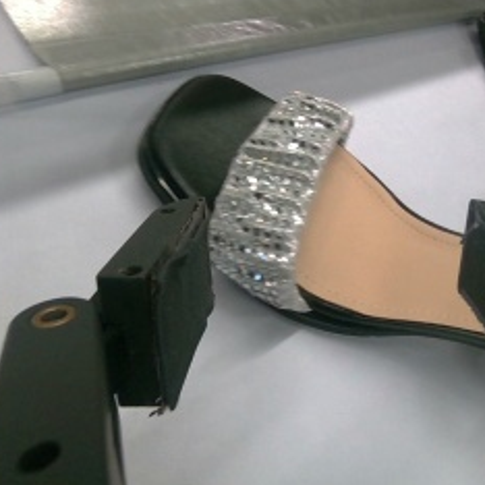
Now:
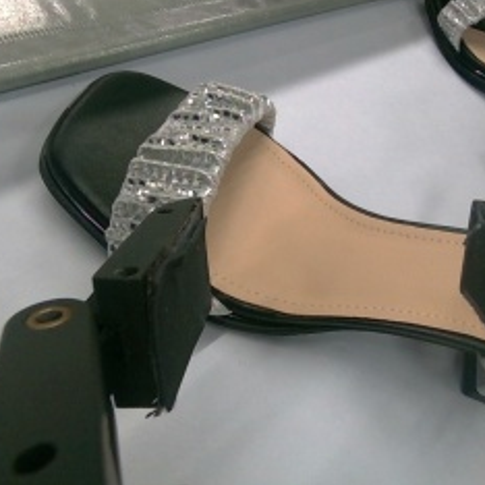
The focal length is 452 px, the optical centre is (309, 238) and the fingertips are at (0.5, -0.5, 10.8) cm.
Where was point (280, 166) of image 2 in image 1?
[354, 176]
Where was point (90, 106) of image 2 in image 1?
[184, 105]
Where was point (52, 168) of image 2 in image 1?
[151, 160]
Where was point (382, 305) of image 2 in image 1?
[441, 311]
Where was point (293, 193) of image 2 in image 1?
[366, 202]
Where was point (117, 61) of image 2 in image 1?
[202, 64]
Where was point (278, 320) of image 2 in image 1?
[354, 320]
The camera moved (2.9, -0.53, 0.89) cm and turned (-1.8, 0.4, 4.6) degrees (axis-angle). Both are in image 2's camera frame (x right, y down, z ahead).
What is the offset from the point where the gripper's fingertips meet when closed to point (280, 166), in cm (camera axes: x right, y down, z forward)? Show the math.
In image 1: (354, 176)
Lens distortion: small
Corrected for the turn = (354, 176) rotated by (1.8, -0.4, -4.6) degrees = (345, 158)
Shift in x = 345 - 280 = 65 px
Pixels from centre = 345 - 309 = 36 px
Depth = (focal length * move right - pixels from centre * move ahead) / shift = (452 * 2.9 - 36 * 0.89) / 65 = (1310.8 - 32.04) / 65 = 1278.76 / 65 = 19.7 cm
Right of the camera = (x - centre x) * depth / focal length = (280 - 309) * 19.7 / 452 = -1.3 cm
Down from the camera = (y - centre y) * depth / focal length = (166 - 238) * 19.7 / 452 = -3.1 cm
From the fingertips = (right, down, depth) - fingertips = (-1.3, -3.1, 19.7) - (0.5, -0.5, 10.8) = (-1.8, -2.6, 8.9) cm
Between the fingers? no
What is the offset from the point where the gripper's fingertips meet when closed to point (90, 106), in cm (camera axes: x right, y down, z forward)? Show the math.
In image 1: (184, 105)
Lens distortion: small
Corrected for the turn = (184, 105) rotated by (1.8, -0.4, -4.6) degrees = (168, 100)
Shift in x = 168 - 90 = 78 px
Pixels from centre = 168 - 309 = -141 px
Depth = (focal length * move right - pixels from centre * move ahead) / shift = (452 * 2.9 - (-141) * 0.89) / 78 = (1310.8 - (-125.49)) / 78 = 1436.29 / 78 = 18.4 cm
Right of the camera = (x - centre x) * depth / focal length = (90 - 309) * 18.4 / 452 = -8.9 cm
Down from the camera = (y - centre y) * depth / focal length = (106 - 238) * 18.4 / 452 = -5.4 cm
From the fingertips = (right, down, depth) - fingertips = (-8.9, -5.4, 18.4) - (0.5, -0.5, 10.8) = (-9.4, -4.9, 7.6) cm
Between the fingers? no
